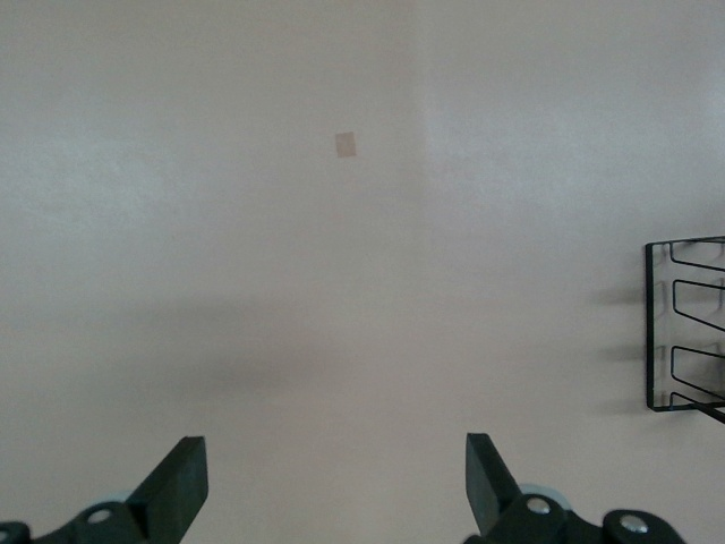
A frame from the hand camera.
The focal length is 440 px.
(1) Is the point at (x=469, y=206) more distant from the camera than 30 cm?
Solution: yes
